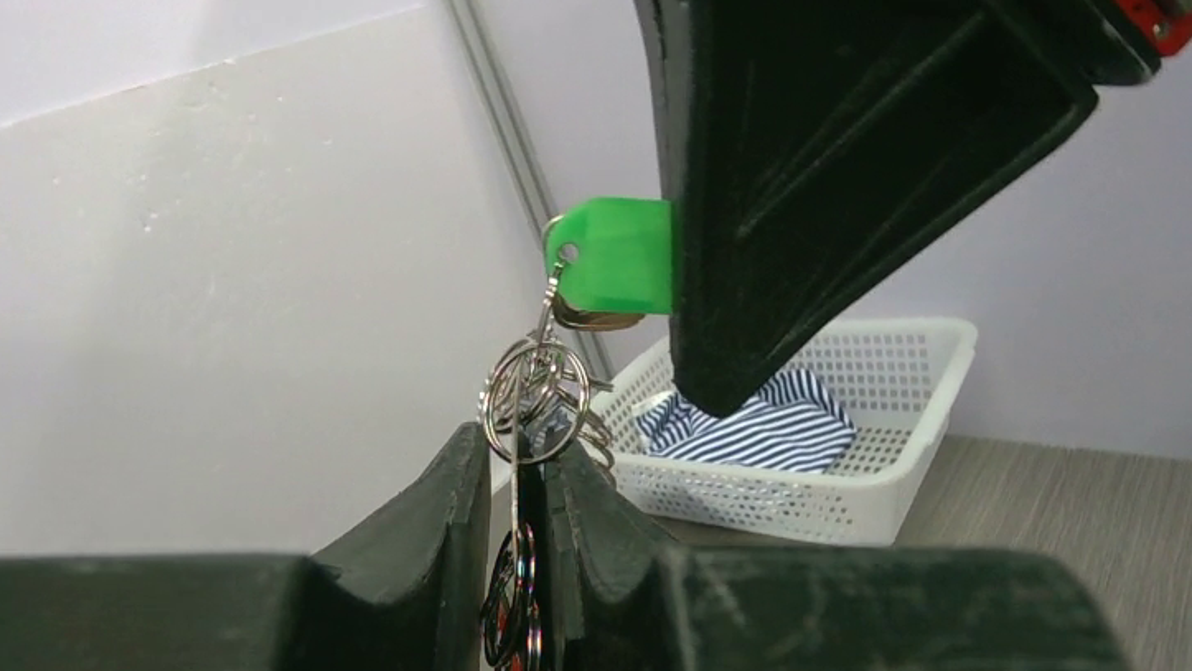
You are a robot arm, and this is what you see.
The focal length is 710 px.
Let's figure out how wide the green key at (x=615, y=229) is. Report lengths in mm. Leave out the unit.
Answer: 24
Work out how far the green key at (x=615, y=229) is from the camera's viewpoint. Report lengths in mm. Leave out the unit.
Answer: 132
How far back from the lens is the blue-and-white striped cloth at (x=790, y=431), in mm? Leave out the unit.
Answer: 726
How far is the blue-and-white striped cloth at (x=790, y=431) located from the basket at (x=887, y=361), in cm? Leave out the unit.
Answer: 11.8
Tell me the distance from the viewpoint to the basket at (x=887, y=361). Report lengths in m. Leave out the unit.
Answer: 0.711
